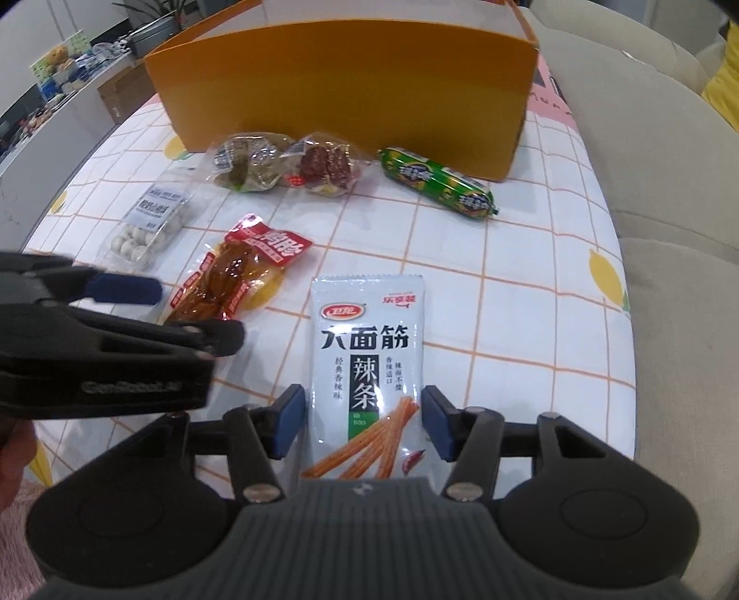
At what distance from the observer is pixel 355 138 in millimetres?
231

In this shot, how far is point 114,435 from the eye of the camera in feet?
0.527

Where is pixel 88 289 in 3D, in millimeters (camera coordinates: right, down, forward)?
(-148, -12, 143)

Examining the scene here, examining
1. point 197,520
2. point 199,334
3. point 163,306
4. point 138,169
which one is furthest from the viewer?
point 138,169

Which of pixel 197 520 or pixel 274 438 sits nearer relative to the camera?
pixel 197 520

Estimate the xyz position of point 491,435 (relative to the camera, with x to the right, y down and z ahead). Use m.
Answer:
(0.032, 0.031, 0.079)

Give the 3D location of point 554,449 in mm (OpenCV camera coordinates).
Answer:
(44, 32, 67)

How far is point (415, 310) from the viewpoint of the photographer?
0.178 meters

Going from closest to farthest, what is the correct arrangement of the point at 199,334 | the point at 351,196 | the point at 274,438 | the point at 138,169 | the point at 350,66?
1. the point at 274,438
2. the point at 199,334
3. the point at 350,66
4. the point at 351,196
5. the point at 138,169

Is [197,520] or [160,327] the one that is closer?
[197,520]

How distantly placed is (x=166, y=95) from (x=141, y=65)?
155.0 centimetres

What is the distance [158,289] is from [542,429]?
212mm

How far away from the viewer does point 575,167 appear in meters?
0.241

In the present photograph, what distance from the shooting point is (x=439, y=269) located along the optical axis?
200 mm

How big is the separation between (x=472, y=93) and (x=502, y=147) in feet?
0.150

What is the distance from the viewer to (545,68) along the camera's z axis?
0.349 m

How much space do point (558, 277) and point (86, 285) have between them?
0.900 feet

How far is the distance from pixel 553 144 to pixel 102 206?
0.436m

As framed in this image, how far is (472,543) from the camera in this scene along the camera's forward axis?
0.138ft

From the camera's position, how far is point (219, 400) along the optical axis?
6.72 inches

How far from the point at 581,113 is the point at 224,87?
0.400 meters

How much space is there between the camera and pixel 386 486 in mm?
58

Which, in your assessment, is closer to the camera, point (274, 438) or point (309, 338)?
point (274, 438)
